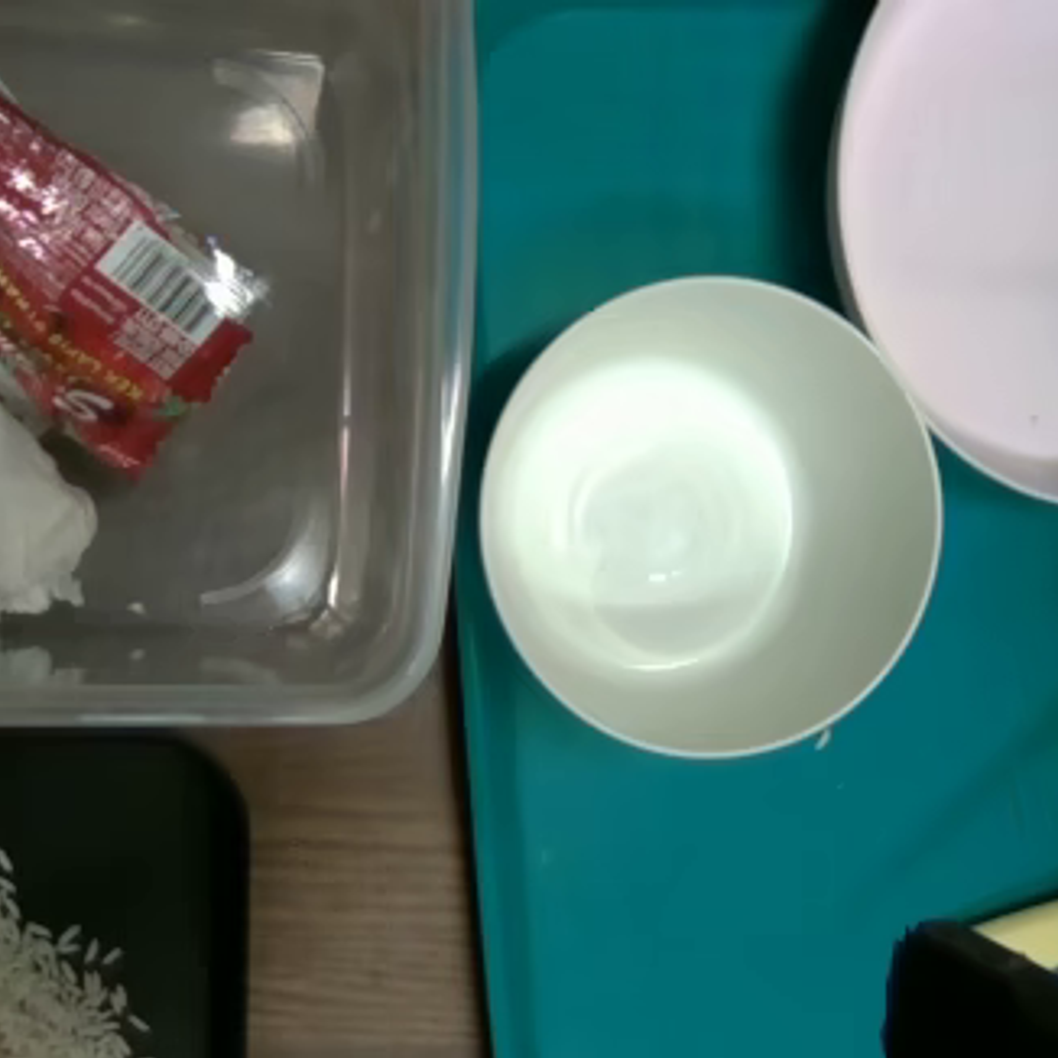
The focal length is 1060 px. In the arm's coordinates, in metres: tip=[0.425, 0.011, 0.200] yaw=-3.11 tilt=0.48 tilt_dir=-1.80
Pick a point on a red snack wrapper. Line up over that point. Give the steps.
Red snack wrapper: at (108, 303)
Going straight down, the gripper lands at: (287, 714)
Error right in the picture ≈ -0.047 m
Error up in the picture ≈ 0.106 m
Picture right, in the arm's axes = (cos(yaw), sin(yaw)) = (cos(-3.11), sin(-3.11)) = (-1.000, -0.032)
Picture up, in the arm's axes = (-sin(yaw), cos(yaw)) = (0.032, -1.000)
Move = error right · picture right + error up · picture up = -0.047 · (-1.000, -0.032) + 0.106 · (0.032, -1.000) = (0.050, -0.104) m
Target = tip + move = (0.425, 0.011) + (0.050, -0.104) = (0.475, -0.093) m
Distance to move = √(0.050² + (-0.104)²) = 0.115 m
Lined up to begin with (within 0.02 m)? 0.115 ≥ 0.02, so no
